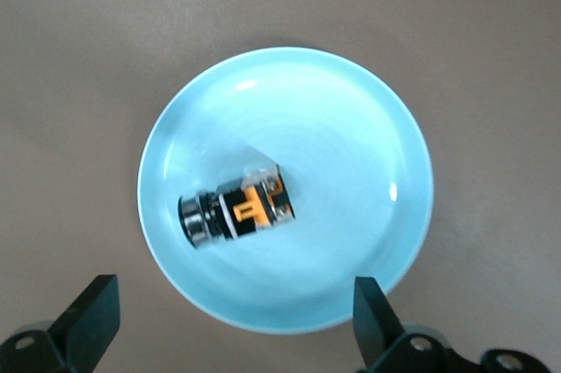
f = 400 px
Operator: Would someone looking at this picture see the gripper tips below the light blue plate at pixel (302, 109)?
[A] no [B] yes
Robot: [B] yes
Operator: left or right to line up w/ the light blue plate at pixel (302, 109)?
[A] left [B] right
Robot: [B] right
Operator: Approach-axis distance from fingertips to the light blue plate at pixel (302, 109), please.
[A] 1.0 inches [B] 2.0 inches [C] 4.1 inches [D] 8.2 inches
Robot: [C] 4.1 inches
